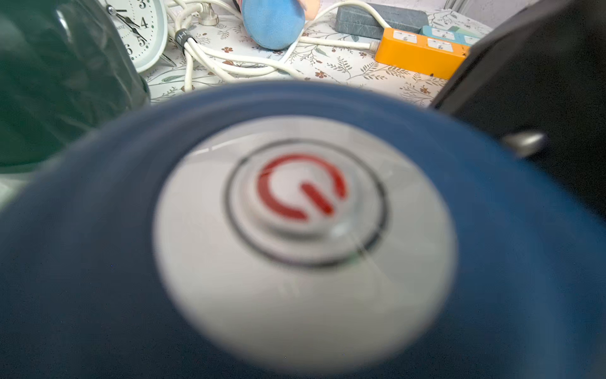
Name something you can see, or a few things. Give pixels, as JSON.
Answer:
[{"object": "navy blue meat grinder", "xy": [98, 263]}]

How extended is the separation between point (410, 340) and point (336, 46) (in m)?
0.335

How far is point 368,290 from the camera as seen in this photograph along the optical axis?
0.253ft

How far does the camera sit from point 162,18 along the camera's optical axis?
0.218 metres

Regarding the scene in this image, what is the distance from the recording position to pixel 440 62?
0.290 metres

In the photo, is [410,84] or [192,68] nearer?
[192,68]

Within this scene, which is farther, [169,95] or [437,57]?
[437,57]

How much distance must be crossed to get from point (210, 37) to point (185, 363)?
347 millimetres

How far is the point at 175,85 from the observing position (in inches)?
8.79

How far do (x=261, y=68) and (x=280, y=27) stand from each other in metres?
0.067

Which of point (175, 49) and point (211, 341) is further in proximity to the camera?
point (175, 49)

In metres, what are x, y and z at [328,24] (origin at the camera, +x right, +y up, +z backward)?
(0.067, 0.251, -0.346)

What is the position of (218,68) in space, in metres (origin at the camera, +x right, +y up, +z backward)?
(-0.075, 0.120, -0.228)

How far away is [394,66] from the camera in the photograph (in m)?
0.291

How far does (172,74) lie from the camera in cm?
23.3

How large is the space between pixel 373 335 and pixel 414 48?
13.68 inches

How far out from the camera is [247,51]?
281 millimetres

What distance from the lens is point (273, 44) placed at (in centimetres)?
28.4
